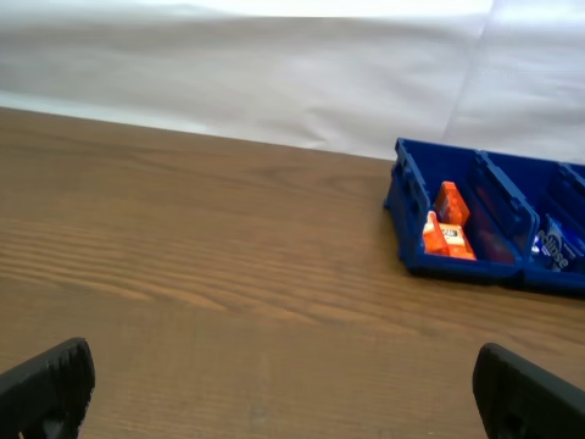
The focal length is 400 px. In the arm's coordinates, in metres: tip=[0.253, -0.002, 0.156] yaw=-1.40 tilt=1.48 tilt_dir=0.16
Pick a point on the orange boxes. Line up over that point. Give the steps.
Orange boxes: pixel (449, 226)
Where the gripper would land: below the picture
Offset right in the picture: about 0.184 m
Offset up in the picture: about 0.303 m
Picture right, in the arm's axes = (cos(yaw), sin(yaw)) = (cos(-1.40), sin(-1.40)) = (0.170, -0.985)
Picture up, in the arm's axes = (-sin(yaw), cos(yaw)) = (0.985, 0.170)
Move = offset right * picture right + offset up * picture up = 0.184 * (0.170, -0.985) + 0.303 * (0.985, 0.170) = (0.330, -0.130) m
Target = tip + move = (0.253, -0.002) + (0.330, -0.130) = (0.583, -0.132) m
Distance to move = sqrt(0.330^2 + (-0.130)^2) = 0.355 m
Lined up to begin with (within 0.02 m)? 0.355 >= 0.02, so no
